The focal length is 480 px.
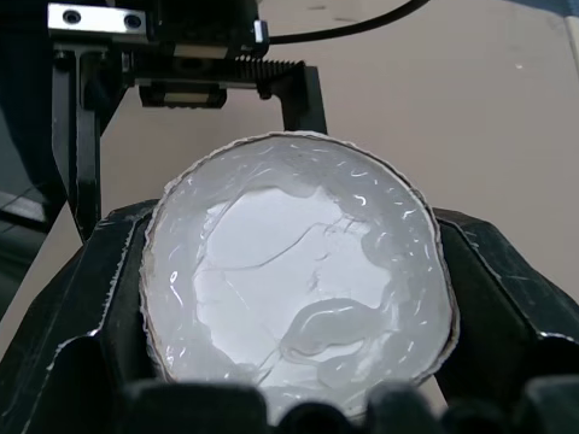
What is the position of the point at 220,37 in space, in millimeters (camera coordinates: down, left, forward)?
(-62, 24, 160)

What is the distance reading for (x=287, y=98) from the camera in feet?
0.656

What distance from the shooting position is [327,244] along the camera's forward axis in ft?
0.276

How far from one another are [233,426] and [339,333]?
2.8cm

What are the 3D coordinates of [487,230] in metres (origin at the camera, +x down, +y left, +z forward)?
(0.002, -0.032, 0.081)

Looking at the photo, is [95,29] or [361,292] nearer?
[361,292]

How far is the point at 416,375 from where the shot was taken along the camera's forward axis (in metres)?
0.071

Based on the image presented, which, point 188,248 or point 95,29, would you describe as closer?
point 188,248

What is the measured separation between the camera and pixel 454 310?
0.076 meters

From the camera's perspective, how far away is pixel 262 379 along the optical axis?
0.071 metres

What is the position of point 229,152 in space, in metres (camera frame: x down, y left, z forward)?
(-0.012, 0.011, 0.087)

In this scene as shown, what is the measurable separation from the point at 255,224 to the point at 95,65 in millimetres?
110

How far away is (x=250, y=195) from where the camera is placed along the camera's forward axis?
0.087 m

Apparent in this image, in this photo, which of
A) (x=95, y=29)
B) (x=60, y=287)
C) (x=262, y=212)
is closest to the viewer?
(x=60, y=287)

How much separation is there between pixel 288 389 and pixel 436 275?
0.029 meters

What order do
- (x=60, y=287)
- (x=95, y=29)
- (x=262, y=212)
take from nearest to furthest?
(x=60, y=287) < (x=262, y=212) < (x=95, y=29)

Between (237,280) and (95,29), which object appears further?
(95,29)

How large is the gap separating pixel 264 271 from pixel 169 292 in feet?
0.053

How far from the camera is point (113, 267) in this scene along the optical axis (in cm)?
7.0

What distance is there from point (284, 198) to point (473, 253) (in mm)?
33

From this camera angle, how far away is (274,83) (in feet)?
0.657

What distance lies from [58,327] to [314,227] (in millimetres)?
45

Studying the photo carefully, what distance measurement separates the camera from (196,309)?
7.5 cm
